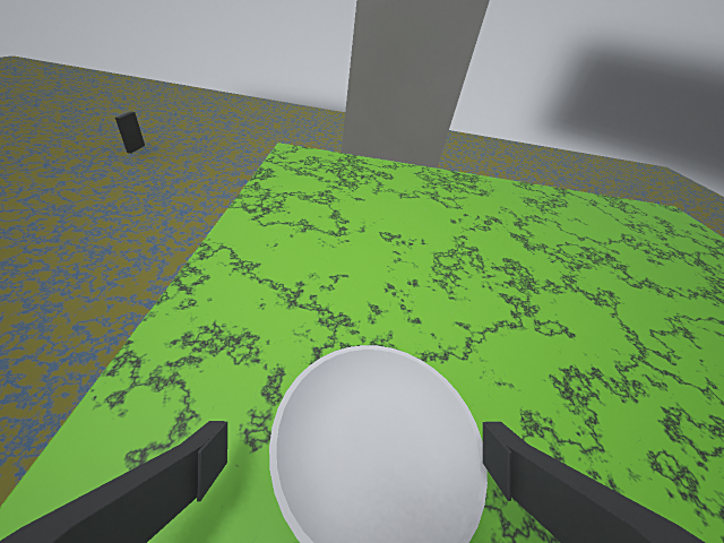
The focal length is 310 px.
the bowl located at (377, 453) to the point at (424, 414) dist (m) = 0.03
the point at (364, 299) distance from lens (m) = 0.24
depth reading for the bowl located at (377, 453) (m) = 0.16
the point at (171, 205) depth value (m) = 1.87
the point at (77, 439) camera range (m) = 0.15
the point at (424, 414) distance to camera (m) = 0.17
